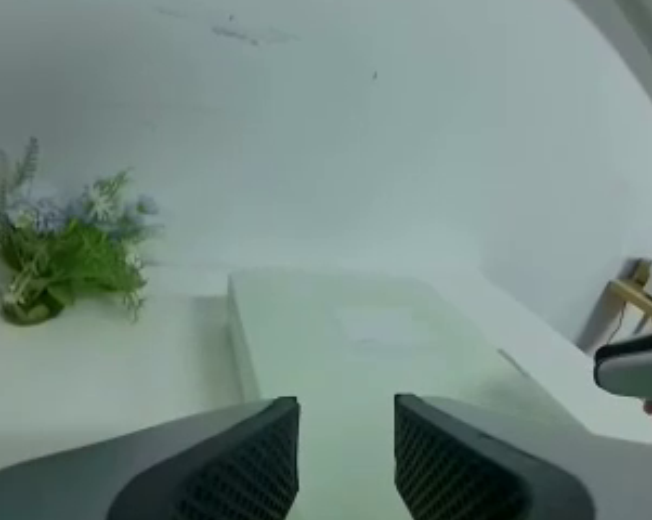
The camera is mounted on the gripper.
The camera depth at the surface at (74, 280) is 0.26 meters.
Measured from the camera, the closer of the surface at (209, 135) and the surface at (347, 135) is the surface at (209, 135).
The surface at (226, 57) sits 0.31 meters from the camera.
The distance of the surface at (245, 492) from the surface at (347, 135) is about 0.39 meters.
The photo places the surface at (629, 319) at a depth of 1.35 meters.
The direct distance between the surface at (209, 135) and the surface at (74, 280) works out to 0.20 meters.
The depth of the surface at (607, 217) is 0.79 meters.
